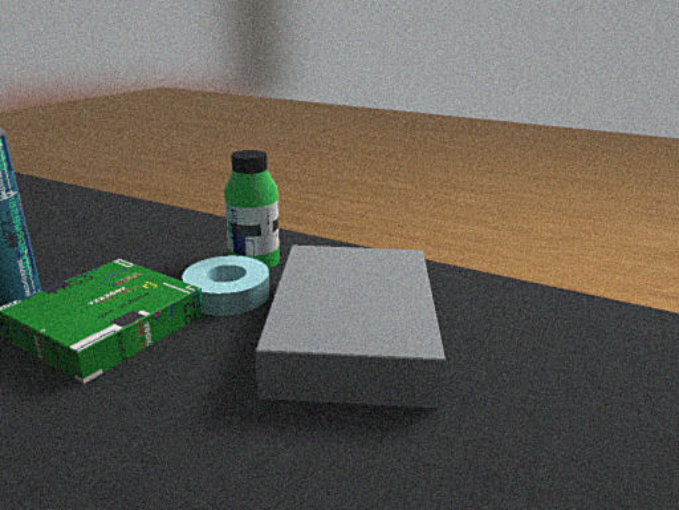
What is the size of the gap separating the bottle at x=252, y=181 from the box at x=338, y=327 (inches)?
1.4 inches
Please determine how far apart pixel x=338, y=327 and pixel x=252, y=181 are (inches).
7.0 inches
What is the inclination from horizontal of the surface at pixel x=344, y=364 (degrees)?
90 degrees
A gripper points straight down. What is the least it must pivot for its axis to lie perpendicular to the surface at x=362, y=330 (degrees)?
0 degrees
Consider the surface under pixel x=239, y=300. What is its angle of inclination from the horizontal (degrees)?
90 degrees
